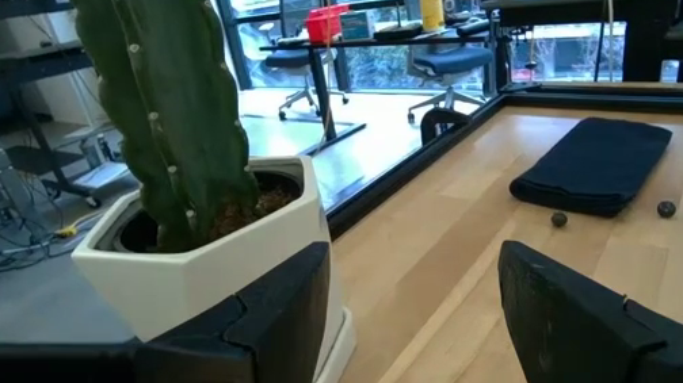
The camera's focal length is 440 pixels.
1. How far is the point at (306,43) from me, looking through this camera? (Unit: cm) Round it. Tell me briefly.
From the viewpoint of this photo, the point at (306,43) is 229 cm away.
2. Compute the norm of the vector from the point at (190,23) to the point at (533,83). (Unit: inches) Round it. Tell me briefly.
Going straight from the point at (190,23) to the point at (533,83) covers 29 in.
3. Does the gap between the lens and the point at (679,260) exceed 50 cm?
nope
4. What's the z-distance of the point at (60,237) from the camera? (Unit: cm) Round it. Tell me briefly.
Along the camera's viewing axis, the point at (60,237) is 261 cm out.
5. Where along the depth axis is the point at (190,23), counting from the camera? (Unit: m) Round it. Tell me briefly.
The point at (190,23) is at a depth of 0.22 m.
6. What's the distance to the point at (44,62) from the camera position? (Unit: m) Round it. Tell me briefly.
From the viewpoint of this photo, the point at (44,62) is 2.95 m away.
